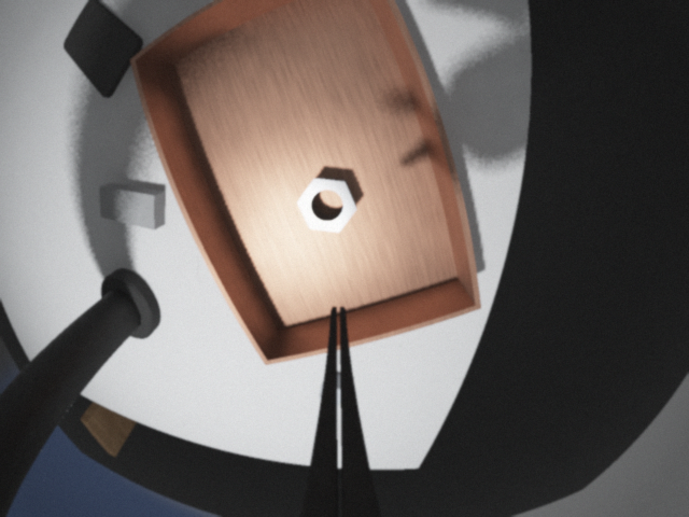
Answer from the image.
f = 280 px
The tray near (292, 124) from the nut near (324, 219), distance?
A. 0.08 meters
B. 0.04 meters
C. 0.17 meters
A
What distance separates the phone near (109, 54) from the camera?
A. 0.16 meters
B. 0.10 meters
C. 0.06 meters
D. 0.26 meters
A
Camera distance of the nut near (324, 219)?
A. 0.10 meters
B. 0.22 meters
B
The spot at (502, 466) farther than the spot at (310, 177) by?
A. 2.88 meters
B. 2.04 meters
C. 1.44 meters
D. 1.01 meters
C
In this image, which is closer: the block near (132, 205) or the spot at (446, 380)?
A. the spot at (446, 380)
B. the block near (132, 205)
B
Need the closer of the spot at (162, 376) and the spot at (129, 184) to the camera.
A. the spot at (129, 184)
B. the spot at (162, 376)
A
